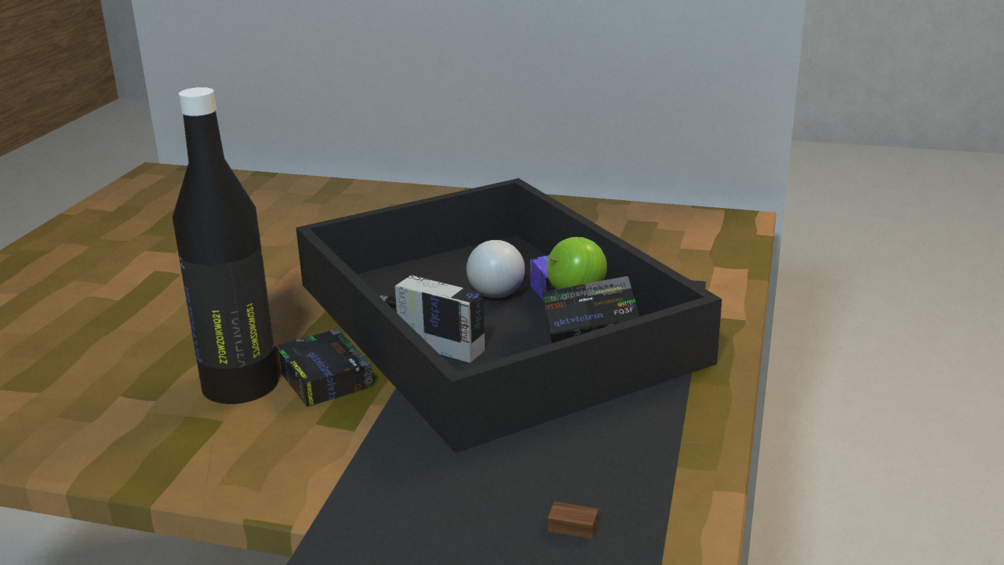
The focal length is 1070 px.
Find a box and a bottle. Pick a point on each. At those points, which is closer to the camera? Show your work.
Box: pixel (443, 316), depth: about 108.8 cm
Bottle: pixel (222, 265), depth: about 97.6 cm
Compare the depths: 97.6 < 108.8
Closer to the camera: bottle
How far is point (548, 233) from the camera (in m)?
1.31
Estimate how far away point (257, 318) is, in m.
1.02
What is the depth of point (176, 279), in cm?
129.5
